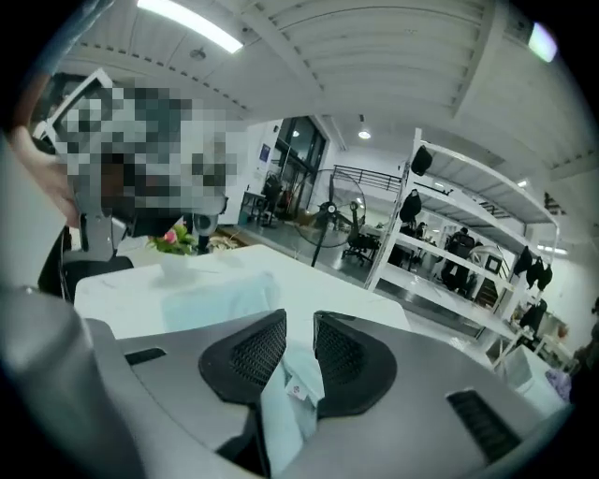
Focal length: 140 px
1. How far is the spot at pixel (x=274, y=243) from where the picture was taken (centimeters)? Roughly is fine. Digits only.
242
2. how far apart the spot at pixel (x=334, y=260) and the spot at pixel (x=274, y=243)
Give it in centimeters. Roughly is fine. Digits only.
107
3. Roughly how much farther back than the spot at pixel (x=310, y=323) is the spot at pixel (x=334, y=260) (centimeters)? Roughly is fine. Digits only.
209
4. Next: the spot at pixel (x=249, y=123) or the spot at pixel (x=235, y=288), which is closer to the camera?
spot at pixel (x=235, y=288)
